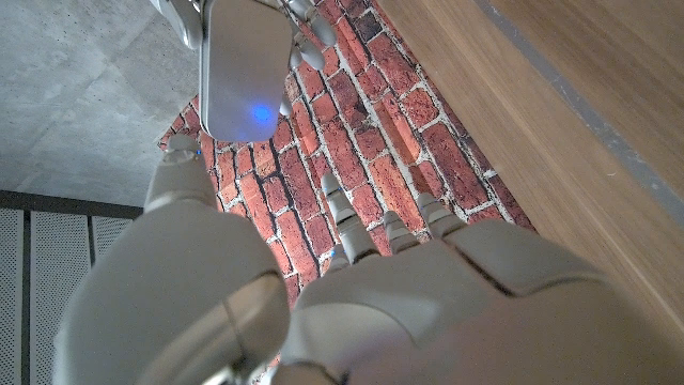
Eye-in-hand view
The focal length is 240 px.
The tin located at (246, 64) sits 0.17 m from the camera.
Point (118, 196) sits 1.31 m from the camera.
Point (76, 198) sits 1.20 m from the camera.
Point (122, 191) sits 1.30 m from the camera.
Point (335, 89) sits 0.66 m from the camera.
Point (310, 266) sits 0.60 m from the camera.
